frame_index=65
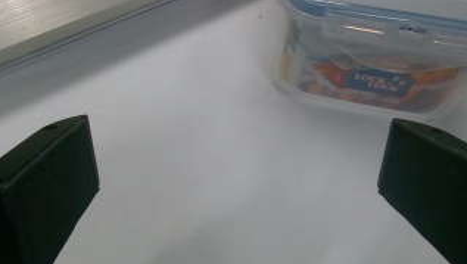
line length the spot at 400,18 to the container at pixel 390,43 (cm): 1.1
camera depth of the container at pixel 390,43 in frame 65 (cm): 15.8
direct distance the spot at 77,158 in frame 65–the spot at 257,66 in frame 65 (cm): 16.4
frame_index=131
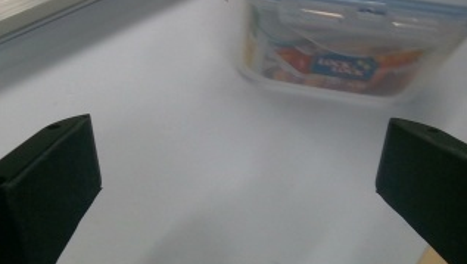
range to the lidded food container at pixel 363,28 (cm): 15.1
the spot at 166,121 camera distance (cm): 18.1
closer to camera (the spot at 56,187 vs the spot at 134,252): spot at 56,187
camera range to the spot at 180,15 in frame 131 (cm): 23.9
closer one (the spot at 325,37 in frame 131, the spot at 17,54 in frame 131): spot at 325,37 in frame 131
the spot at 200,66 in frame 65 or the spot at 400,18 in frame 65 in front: spot at 400,18 in frame 65
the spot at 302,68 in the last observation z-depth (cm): 18.3
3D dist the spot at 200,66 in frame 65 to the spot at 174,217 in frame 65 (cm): 11.1
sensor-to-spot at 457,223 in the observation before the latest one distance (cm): 7.6
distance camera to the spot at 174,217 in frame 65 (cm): 15.3
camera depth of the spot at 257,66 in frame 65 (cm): 22.8
